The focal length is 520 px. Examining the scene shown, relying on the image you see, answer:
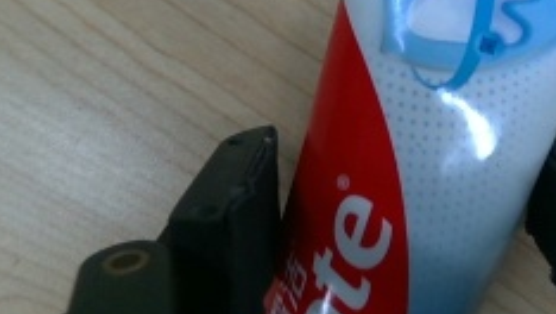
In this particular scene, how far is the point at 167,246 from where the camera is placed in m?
0.070

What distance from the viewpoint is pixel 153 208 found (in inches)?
4.87

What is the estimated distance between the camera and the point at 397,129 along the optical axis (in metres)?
0.073

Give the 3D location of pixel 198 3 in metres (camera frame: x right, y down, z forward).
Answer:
(-0.016, -0.032, 0.111)

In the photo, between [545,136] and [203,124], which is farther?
[203,124]

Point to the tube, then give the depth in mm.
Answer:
[428,146], 69 mm

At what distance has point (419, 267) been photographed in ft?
0.229

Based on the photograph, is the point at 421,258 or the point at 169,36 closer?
the point at 421,258

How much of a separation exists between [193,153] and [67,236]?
0.038 meters

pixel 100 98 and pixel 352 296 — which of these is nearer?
pixel 352 296

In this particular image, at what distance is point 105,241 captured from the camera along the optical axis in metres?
0.128

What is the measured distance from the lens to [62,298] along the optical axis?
5.29 inches

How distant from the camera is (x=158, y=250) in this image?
0.068m

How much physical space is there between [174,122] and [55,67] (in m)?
0.029

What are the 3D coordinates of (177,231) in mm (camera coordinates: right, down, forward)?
(-12, 9, 69)

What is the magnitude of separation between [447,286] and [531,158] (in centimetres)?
2.2

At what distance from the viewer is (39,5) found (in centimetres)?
11.8

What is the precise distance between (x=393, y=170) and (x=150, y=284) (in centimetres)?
3.5
